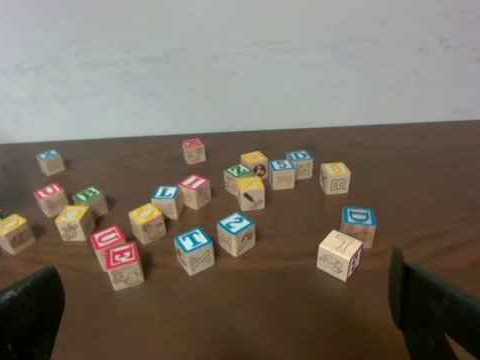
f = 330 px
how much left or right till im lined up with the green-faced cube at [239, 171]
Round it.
2 centimetres to the right.
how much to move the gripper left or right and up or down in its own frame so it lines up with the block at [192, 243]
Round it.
3 centimetres to the left, then 12 centimetres down.
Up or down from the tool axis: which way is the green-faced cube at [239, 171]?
Down.
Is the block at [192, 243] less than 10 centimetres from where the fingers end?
No.
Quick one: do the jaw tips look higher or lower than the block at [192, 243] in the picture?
Lower.
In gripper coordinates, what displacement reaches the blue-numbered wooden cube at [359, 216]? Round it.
14 centimetres to the right, then 10 centimetres down, then 22 centimetres forward.
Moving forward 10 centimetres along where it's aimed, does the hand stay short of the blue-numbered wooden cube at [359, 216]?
Yes.
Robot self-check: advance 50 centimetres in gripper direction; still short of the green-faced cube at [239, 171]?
No.
